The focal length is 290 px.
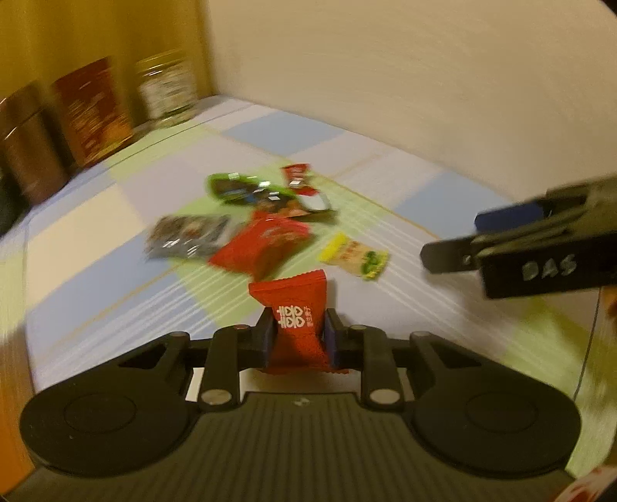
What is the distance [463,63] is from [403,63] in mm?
74

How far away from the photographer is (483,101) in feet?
0.746

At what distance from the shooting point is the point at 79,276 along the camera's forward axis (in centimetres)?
21.7

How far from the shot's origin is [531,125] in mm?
199

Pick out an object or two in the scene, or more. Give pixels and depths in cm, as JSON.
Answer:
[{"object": "red candy packet", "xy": [295, 313], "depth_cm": 14.7}]

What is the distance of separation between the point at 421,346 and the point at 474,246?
0.244 feet

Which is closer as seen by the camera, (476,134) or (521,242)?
(521,242)

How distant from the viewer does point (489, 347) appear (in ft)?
0.493

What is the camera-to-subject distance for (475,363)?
7.0 centimetres

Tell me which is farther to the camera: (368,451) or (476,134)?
(476,134)

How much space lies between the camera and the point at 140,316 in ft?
0.608

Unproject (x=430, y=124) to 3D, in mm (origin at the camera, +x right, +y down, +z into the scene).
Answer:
(152, -141, 292)

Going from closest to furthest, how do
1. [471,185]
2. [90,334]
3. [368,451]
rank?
[368,451] → [90,334] → [471,185]

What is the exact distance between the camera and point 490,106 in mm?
224

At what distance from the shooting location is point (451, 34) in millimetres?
206

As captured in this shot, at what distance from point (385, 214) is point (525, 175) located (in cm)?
17.2

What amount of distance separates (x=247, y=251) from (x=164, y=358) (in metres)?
0.115

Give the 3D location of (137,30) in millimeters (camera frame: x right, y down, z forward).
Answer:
(-314, -413, 371)
